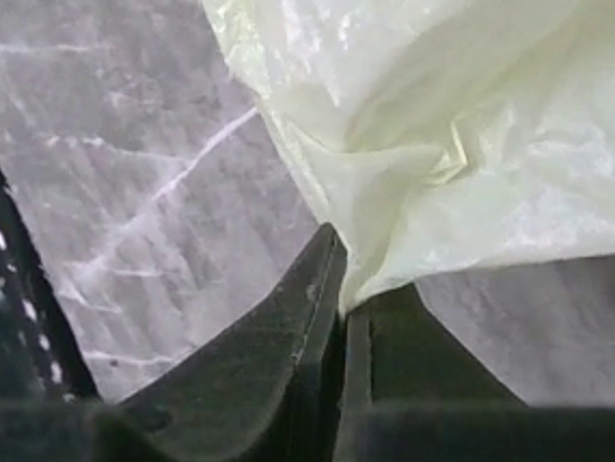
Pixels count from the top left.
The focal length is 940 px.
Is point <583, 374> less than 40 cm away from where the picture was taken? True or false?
True
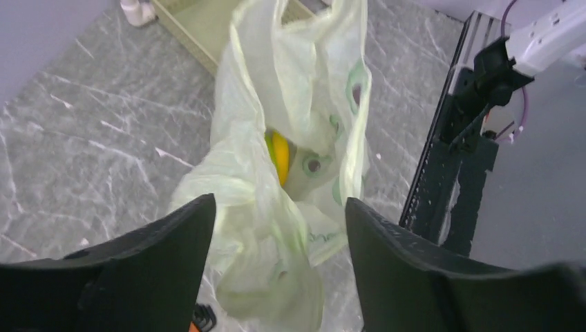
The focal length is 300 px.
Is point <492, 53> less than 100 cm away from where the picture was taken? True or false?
True
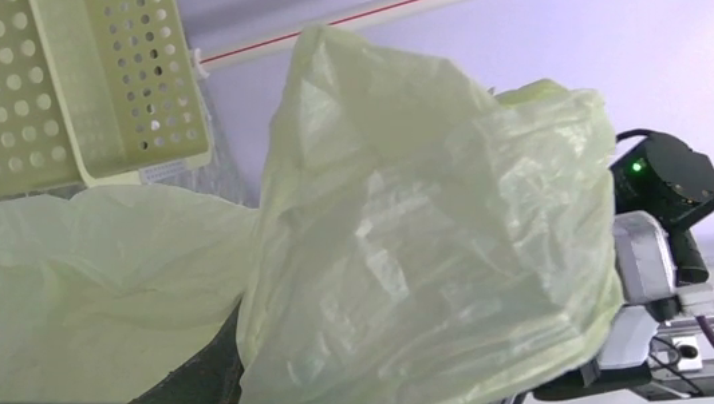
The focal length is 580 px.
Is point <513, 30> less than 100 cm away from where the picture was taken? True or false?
True
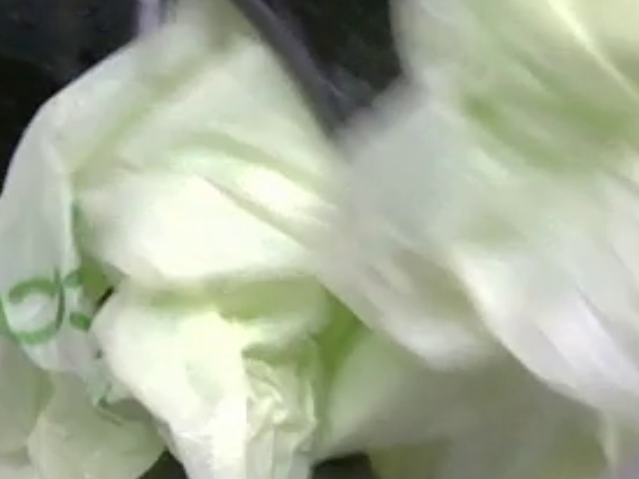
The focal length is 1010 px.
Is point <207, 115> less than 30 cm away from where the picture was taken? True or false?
True
